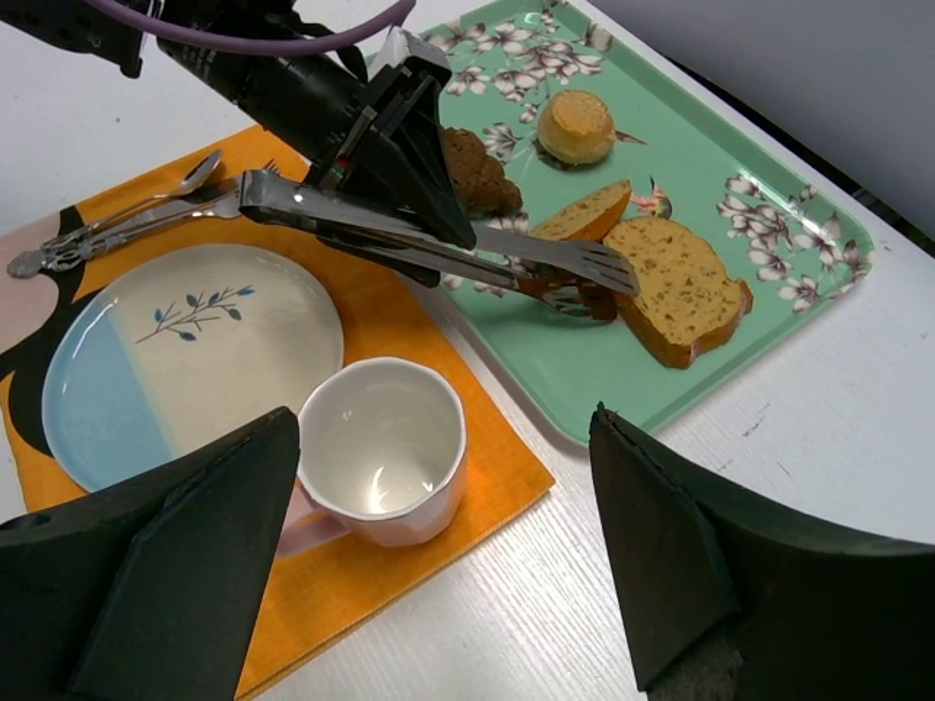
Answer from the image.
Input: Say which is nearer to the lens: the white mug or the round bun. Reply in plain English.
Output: In this photo, of the white mug and the round bun, the one closer to the camera is the white mug.
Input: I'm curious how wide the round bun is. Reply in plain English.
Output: The true width of the round bun is 6.4 centimeters.
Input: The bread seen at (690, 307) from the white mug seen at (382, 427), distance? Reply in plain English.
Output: Taking depth into account, the bread seen at (690, 307) and the white mug seen at (382, 427) are 23.4 centimeters apart.
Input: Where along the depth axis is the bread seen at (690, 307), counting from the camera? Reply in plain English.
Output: The camera's distance to the bread seen at (690, 307) comes out to 40.8 centimeters.
